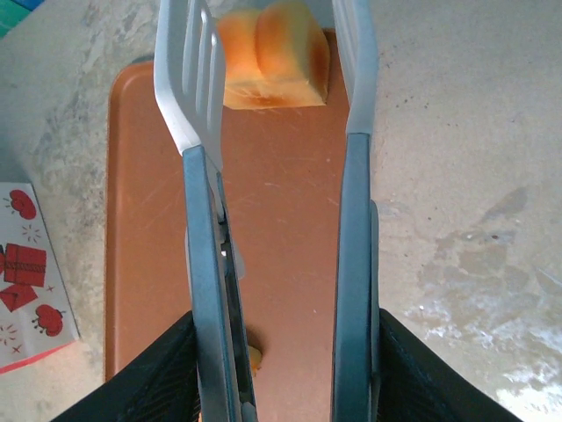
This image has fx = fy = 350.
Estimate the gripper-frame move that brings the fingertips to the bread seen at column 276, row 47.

left by 7 mm, up by 63 mm, forward by 164 mm

